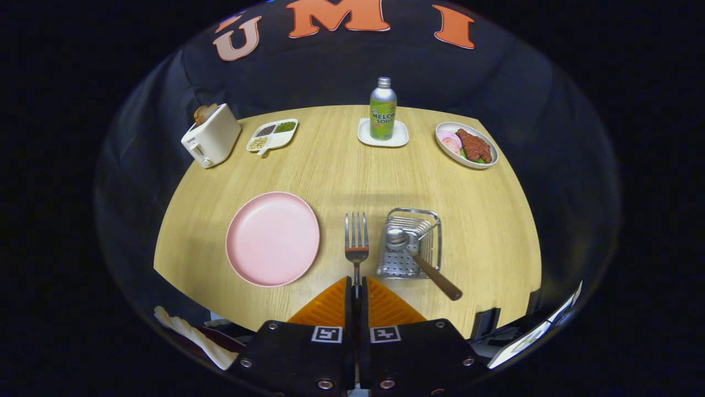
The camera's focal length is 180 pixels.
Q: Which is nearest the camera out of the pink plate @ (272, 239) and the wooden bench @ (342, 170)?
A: The pink plate
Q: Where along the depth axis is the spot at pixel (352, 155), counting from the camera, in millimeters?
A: 427 mm
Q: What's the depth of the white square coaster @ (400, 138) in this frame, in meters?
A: 0.444 m
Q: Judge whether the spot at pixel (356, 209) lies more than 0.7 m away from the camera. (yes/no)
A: No
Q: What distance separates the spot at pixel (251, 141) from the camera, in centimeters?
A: 47.2 cm
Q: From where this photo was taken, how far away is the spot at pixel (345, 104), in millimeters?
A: 644 mm
